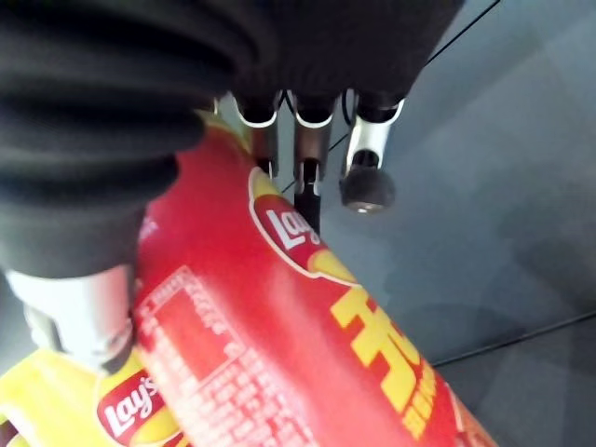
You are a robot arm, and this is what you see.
From the spot at <228, 269>, how far is the spot at <244, 244>, in m? Digits only.
0.009

From the spot at <197, 147>, how far is the spot at <215, 278>, in m? Digits only.
0.044

From the spot at <519, 403>, how far is the spot at <201, 413>, in m? Digits only.
0.195

camera to the spot at <215, 278> distance pls
I need it in m. Digits only.
0.083

Order the spot at <519, 403> and the spot at <244, 244> by distance to the camera: which is closest?
spot at <244, 244>

At what distance from the camera does the spot at <305, 277> appear, in m? Digits only.
0.087

Depth estimate for the spot at <197, 147>, please. I need it in m. Digits only.
0.096

